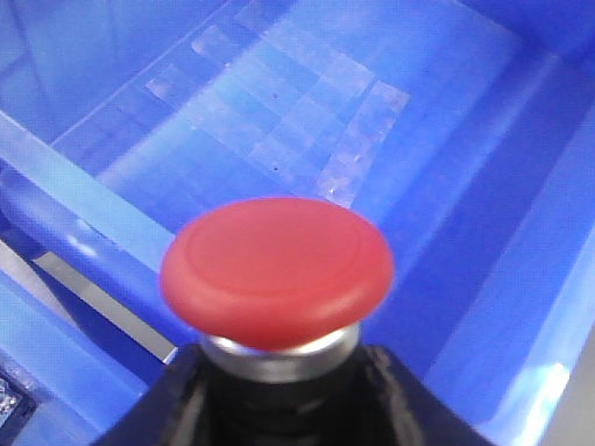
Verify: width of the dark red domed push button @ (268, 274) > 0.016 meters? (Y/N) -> Y
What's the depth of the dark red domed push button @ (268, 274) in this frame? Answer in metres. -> 0.091
